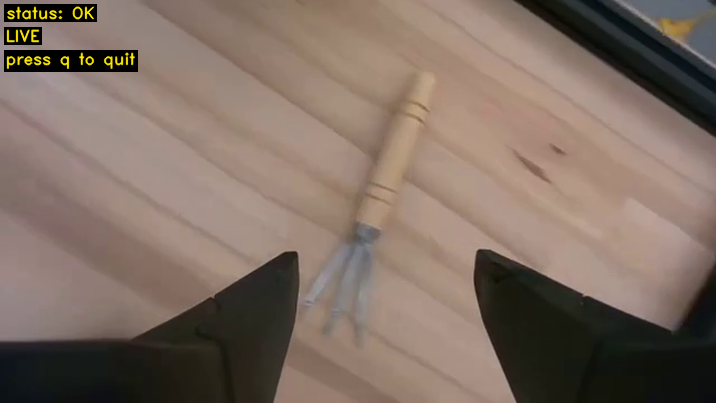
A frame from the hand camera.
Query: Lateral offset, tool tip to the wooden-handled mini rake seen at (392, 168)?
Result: 0.5 inches to the right
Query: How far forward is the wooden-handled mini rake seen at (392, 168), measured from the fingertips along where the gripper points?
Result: around 4.6 inches
